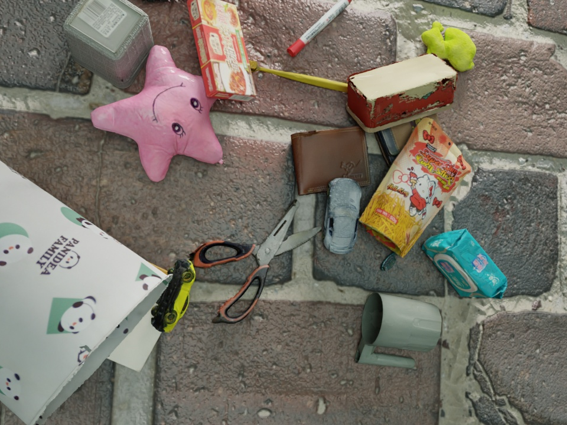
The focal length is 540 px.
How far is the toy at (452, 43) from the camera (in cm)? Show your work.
Edge pixels: (422, 34), (474, 65)
Real span ≈ 10.7 cm
Apparent span = √((474 − 422)² + (65 − 34)²) = 61 px
Depth = focal length × real span / apparent span = 540 × 10.7 / 61 = 94.7 cm
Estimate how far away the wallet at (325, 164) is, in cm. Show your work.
Edge pixels: (293, 164), (367, 155)
Real span ≈ 11.9 cm
Apparent span = √((367 − 293)² + (164 − 155)²) = 75 px
Depth = focal length × real span / apparent span = 540 × 11.9 / 75 = 85.7 cm
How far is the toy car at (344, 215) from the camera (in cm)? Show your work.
Edge pixels: (346, 178), (337, 254)
Real span ≈ 12.1 cm
Apparent span = √((346 − 337)² + (254 − 178)²) = 77 px
Depth = focal length × real span / apparent span = 540 × 12.1 / 77 = 84.9 cm
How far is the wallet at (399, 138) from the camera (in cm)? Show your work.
Edge pixels: (374, 133), (420, 118)
Real span ≈ 8.3 cm
Apparent span = √((420 − 374)² + (133 − 118)²) = 48 px
Depth = focal length × real span / apparent span = 540 × 8.3 / 48 = 93.4 cm
